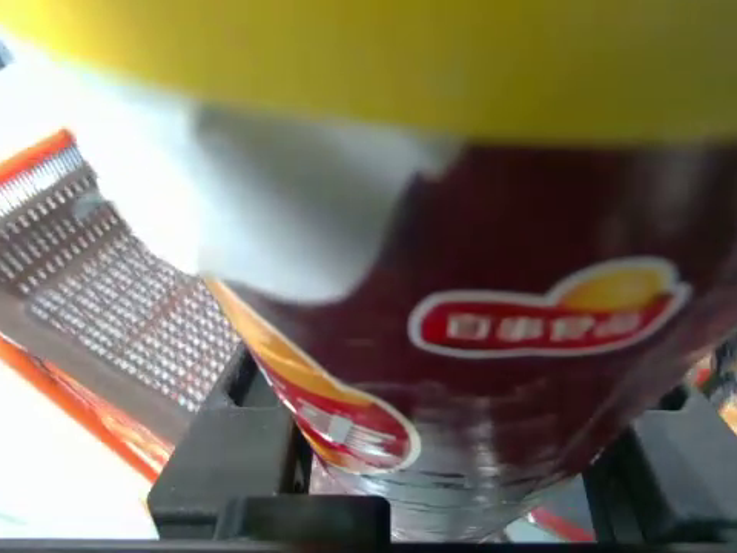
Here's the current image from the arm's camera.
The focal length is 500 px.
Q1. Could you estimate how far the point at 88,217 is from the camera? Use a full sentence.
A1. The camera is separated from the point at 88,217 by 556 mm.

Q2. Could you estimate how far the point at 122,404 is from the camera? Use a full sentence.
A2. The camera is separated from the point at 122,404 by 425 mm.

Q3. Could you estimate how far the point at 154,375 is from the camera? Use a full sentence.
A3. The camera is separated from the point at 154,375 by 469 mm.

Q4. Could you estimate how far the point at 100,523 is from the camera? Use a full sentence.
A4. The camera is separated from the point at 100,523 by 1103 mm.

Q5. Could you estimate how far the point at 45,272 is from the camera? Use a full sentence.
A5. The camera is separated from the point at 45,272 by 526 mm.

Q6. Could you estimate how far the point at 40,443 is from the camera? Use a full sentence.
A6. The camera is separated from the point at 40,443 by 1191 mm.

